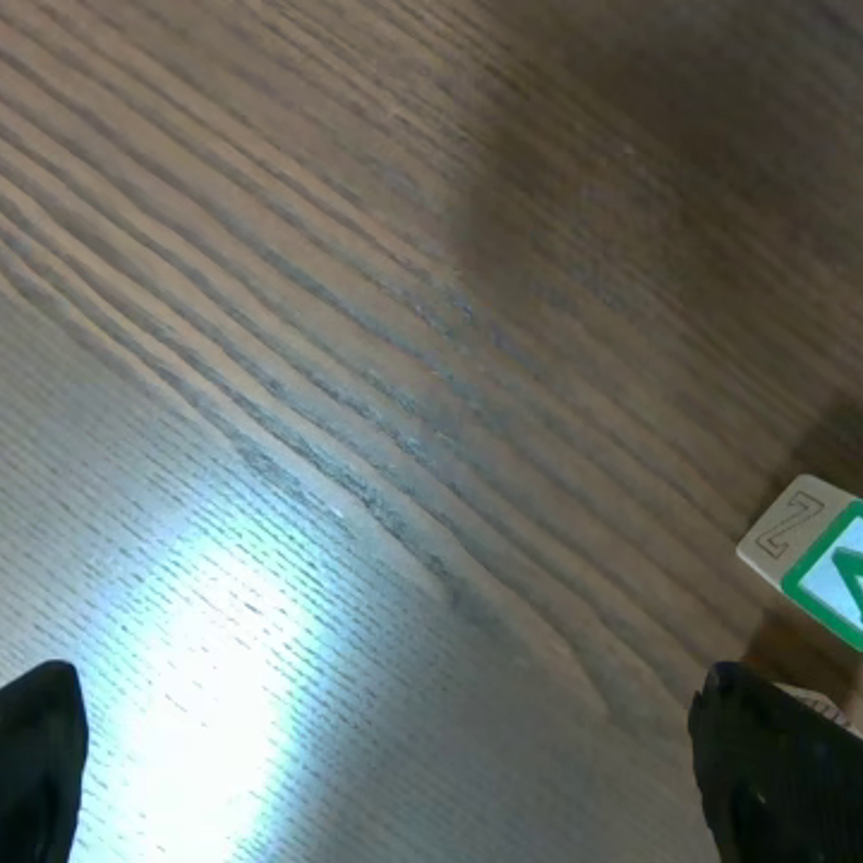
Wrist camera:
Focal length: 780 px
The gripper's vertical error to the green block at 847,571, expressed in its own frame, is 4 centimeters down.
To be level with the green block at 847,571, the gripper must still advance 9 centimeters.
